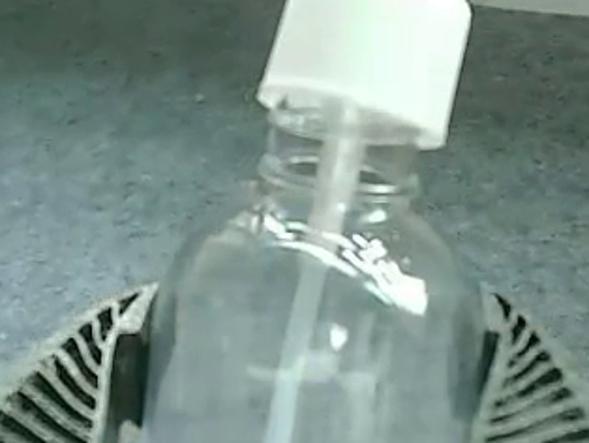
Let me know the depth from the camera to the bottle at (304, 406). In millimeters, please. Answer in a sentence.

From the lens, the bottle at (304, 406) is about 105 millimeters away.

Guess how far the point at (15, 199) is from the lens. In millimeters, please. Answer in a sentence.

By my estimate, the point at (15, 199) is 415 millimeters from the camera.

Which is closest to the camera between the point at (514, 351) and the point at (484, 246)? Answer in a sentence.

Of the point at (514, 351) and the point at (484, 246), the one in front from the camera's view is the point at (514, 351).

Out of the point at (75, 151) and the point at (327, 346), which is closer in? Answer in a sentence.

In the depth comparison of the point at (75, 151) and the point at (327, 346), the closer one is the point at (327, 346).

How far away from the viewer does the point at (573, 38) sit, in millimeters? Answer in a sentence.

From the viewpoint of this photo, the point at (573, 38) is 437 millimeters away.

